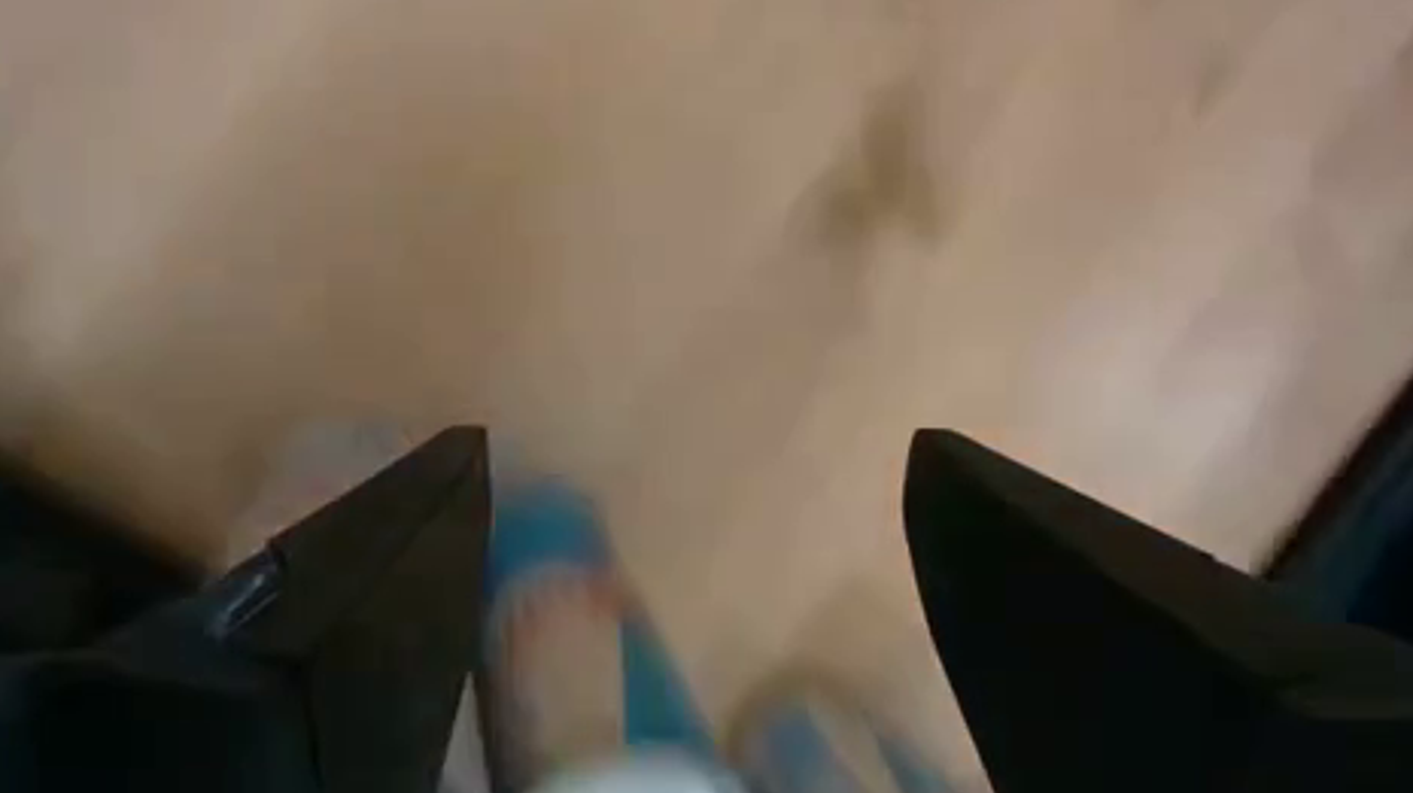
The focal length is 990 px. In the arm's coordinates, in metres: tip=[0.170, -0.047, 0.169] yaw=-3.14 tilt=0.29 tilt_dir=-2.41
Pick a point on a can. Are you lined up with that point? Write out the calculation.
Can: pixel (584, 703)
Going straight down, the gripper lands at: (484, 278)
Gap right in the image ≈ 0.005 m
Gap up in the image ≈ -0.066 m
Image right, in the arm's axes = (cos(yaw), sin(yaw)) = (cos(-3.14), sin(-3.14)) = (-1.000, -0.002)
Image up, in the arm's axes = (-sin(yaw), cos(yaw)) = (0.002, -1.000)
Move = gap right · image right + gap up · image up = 0.005 · (-1.000, -0.002) + (-0.066) · (0.002, -1.000) = (-0.005, 0.066) m
Target = tip + move = (0.170, -0.047) + (-0.005, 0.066) = (0.165, 0.019) m
Distance to move = √((-0.005)² + 0.066²) = 0.066 m
Lined up (within 0.02 m)? 0.066 ≥ 0.02, so no
